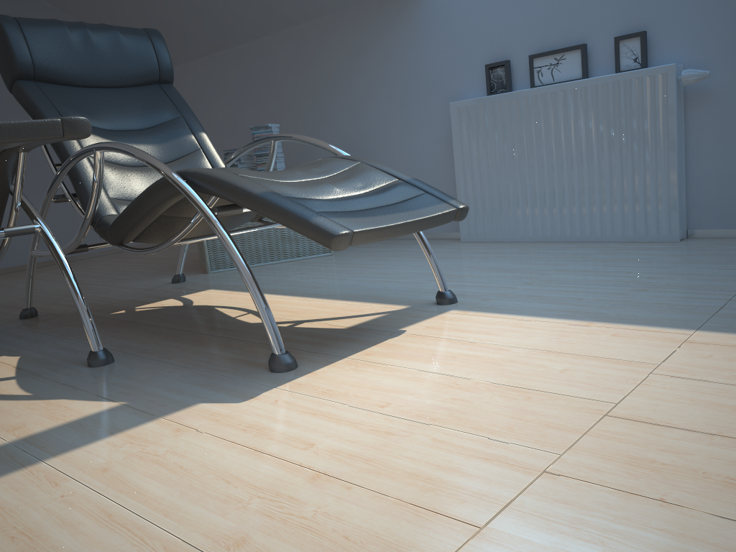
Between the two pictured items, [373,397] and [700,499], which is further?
[373,397]

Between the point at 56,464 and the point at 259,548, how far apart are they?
1.88ft

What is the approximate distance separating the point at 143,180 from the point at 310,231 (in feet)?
4.12

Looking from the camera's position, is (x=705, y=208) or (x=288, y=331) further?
(x=705, y=208)

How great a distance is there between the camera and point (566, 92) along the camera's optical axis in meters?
3.15

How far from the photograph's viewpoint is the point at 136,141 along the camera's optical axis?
2.68m

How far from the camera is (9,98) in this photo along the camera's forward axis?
469cm

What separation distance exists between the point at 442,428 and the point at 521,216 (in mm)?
2423

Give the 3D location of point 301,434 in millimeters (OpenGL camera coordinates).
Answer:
(-130, -311, -1250)

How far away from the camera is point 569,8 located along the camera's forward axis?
3.18 metres

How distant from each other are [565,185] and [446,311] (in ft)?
4.85

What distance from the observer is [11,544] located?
96 centimetres

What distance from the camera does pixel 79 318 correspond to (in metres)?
2.67

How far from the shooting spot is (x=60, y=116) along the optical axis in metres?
2.49

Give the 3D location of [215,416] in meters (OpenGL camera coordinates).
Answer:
(-0.33, -0.31, -1.40)

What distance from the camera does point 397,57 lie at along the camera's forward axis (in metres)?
3.93

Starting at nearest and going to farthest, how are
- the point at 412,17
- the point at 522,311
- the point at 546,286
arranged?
the point at 522,311
the point at 546,286
the point at 412,17

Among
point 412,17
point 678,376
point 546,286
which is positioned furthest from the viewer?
point 412,17

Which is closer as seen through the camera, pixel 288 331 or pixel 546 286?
pixel 288 331

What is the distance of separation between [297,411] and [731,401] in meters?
0.85

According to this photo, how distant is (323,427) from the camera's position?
1274 millimetres

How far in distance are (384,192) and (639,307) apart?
0.84 m

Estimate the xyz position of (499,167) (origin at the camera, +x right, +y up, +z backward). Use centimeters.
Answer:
(72, 59, -347)
